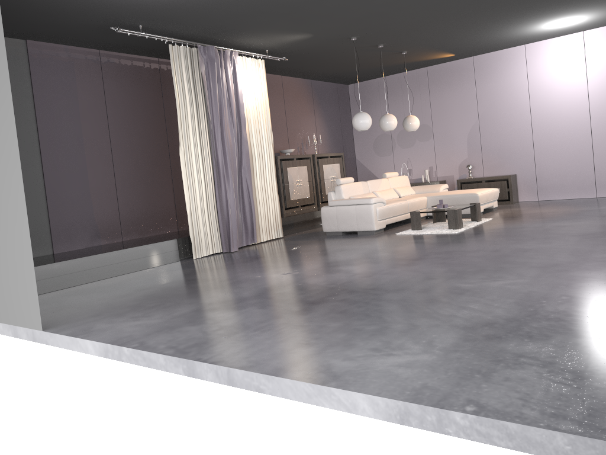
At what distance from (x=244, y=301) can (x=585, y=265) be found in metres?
2.73

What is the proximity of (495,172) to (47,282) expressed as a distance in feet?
27.6

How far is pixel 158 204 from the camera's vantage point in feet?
26.1

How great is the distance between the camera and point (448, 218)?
715 centimetres

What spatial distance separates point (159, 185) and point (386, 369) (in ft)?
20.4

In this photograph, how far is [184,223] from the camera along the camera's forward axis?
8.35m

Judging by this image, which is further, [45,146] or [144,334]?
[45,146]

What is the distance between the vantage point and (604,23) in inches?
354

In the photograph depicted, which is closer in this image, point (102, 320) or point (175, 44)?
point (102, 320)

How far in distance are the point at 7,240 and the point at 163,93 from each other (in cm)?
452

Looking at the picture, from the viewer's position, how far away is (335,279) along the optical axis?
4.66m

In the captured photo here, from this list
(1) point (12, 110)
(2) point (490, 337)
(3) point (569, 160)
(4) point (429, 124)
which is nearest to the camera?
(2) point (490, 337)

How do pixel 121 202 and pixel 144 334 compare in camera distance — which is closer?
pixel 144 334

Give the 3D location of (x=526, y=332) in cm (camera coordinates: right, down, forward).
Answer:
(117, 68, 275)

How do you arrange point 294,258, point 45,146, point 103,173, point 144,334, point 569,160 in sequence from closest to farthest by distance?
point 144,334, point 294,258, point 45,146, point 103,173, point 569,160

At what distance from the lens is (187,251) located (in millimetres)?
7079

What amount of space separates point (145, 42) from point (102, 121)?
124 centimetres

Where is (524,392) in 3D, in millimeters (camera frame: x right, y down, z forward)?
(866, 747, 2053)

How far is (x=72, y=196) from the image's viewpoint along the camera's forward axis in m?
6.90

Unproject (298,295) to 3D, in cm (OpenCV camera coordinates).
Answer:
(-4, 75, 416)

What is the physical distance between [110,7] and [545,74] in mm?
7816

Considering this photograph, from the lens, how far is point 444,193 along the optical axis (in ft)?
29.1

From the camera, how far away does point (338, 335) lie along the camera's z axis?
3.03 metres
